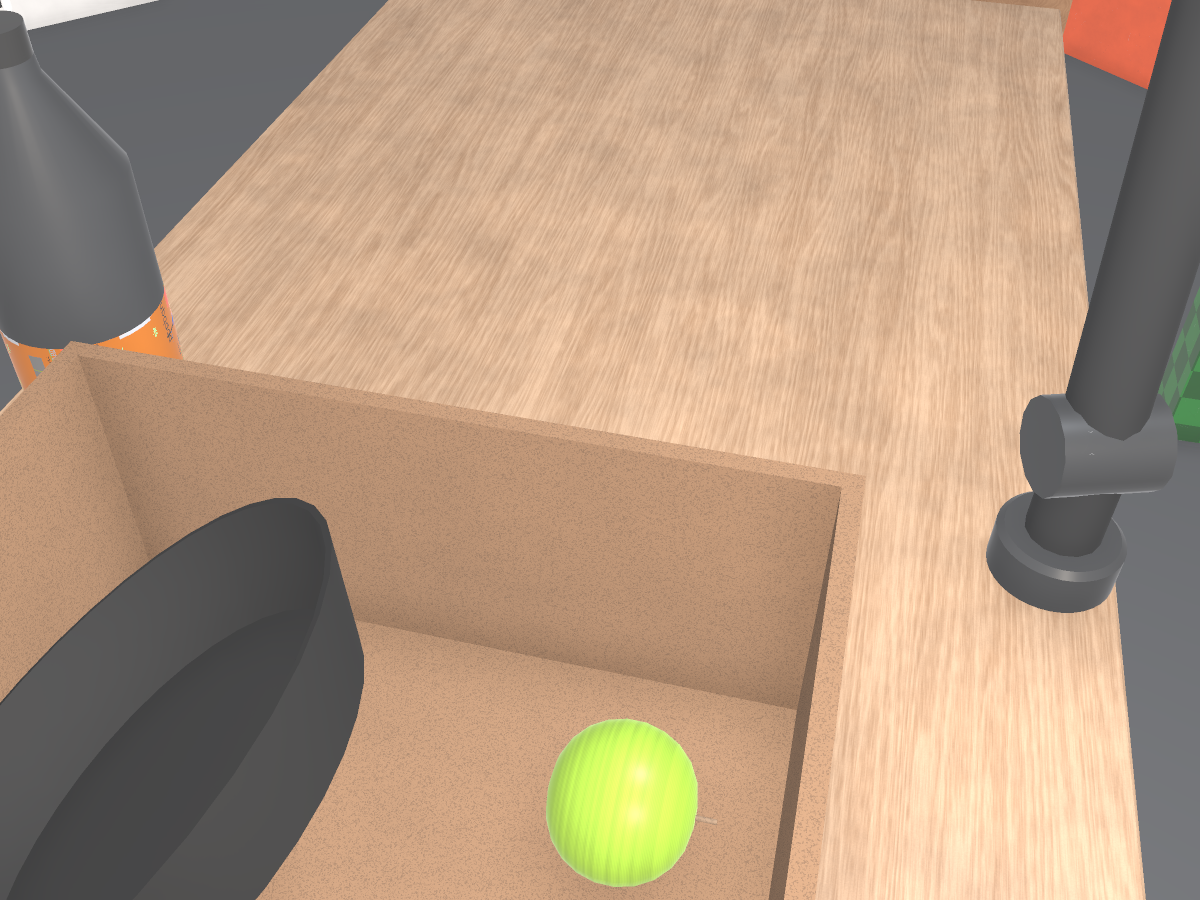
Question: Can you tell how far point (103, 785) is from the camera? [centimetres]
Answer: 51.8

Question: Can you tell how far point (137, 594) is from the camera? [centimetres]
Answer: 55.7

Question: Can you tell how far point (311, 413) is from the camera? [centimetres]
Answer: 59.6

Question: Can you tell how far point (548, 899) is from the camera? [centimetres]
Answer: 57.5

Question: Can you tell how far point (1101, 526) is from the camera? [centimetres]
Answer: 68.6

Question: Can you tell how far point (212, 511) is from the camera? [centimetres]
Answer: 66.5

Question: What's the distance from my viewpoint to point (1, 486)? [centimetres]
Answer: 56.8

